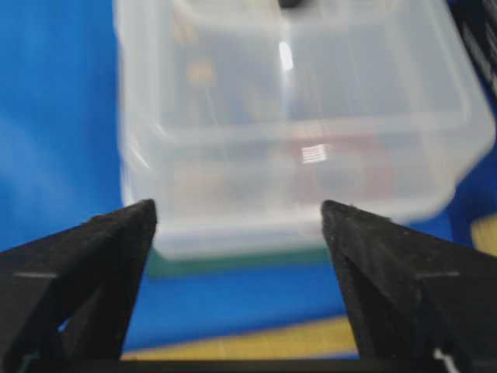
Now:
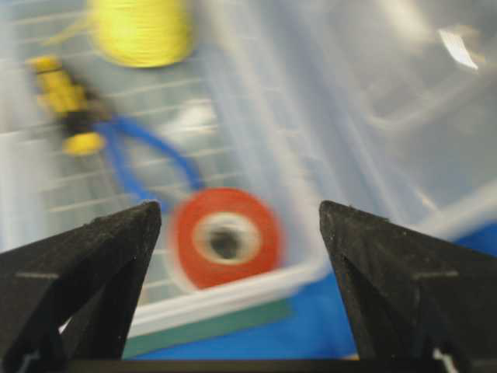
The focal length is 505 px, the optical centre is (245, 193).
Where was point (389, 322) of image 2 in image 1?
on the gripper
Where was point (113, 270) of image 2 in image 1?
on the gripper
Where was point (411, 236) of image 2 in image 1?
on the gripper
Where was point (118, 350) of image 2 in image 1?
on the gripper
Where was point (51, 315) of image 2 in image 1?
on the gripper
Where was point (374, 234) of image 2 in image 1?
on the gripper
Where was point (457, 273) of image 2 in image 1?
on the gripper
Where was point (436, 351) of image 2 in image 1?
on the gripper
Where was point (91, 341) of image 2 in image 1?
on the gripper
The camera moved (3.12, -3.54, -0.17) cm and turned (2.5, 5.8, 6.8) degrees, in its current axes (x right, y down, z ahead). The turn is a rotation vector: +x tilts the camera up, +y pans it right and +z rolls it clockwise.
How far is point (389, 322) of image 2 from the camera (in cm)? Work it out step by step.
Match in image 1: it moves with the camera, so can't triangulate
Depth by eye: about 12.1 cm
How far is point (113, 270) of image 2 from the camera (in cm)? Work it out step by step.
Match in image 1: it moves with the camera, so can't triangulate
Depth by eye: about 11.7 cm
